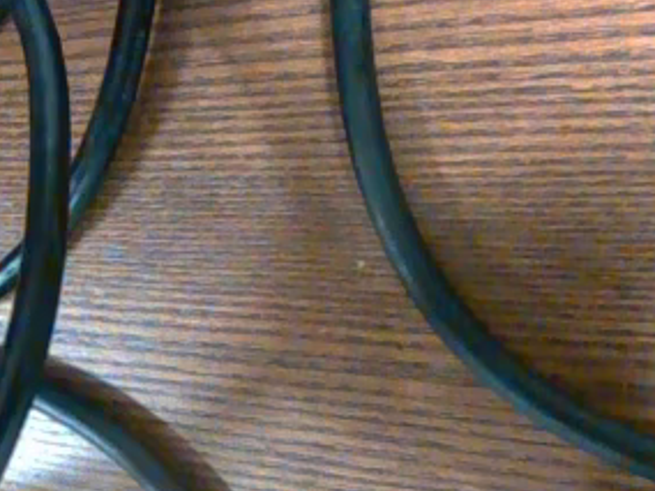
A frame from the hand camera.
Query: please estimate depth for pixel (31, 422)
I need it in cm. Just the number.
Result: 13.1
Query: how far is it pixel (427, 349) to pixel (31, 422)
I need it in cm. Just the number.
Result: 7.4
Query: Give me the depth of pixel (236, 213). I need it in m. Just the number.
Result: 0.119
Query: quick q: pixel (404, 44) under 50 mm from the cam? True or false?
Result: False
